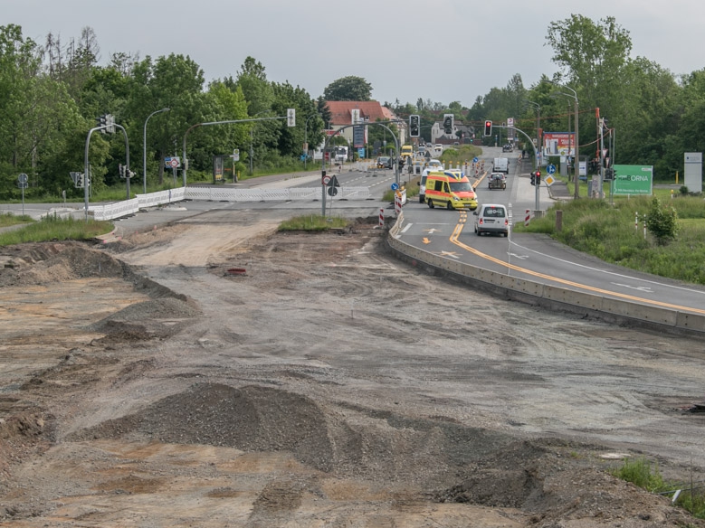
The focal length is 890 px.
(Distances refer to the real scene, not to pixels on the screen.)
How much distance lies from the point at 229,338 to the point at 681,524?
1447 cm

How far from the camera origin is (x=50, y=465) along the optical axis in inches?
511

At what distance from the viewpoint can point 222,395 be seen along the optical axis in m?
15.3

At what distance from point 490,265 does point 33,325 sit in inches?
714

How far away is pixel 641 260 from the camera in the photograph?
36368 mm

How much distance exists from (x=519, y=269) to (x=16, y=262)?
20057 millimetres

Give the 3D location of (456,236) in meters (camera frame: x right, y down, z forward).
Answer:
(5.41, -1.43, 46.19)

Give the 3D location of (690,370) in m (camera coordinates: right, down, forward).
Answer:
(6.94, 2.19, 18.15)

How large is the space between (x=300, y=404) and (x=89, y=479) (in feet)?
12.5

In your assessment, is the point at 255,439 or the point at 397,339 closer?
the point at 255,439

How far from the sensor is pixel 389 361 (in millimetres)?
19452

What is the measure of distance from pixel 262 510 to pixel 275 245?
32.5 m

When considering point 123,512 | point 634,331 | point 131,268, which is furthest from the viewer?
point 131,268

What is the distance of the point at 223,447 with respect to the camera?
13664 millimetres

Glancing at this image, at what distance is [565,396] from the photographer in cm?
1626

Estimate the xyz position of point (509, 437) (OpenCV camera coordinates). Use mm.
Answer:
(2360, 2597, 13318)

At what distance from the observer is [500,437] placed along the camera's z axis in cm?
1331

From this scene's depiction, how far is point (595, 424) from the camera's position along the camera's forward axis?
566 inches

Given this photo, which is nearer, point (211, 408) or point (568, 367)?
point (211, 408)

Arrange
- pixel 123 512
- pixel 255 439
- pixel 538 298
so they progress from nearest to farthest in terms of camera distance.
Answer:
pixel 123 512 → pixel 255 439 → pixel 538 298

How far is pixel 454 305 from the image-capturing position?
26.8 m

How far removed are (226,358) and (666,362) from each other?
9556 millimetres

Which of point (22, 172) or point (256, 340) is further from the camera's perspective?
point (22, 172)
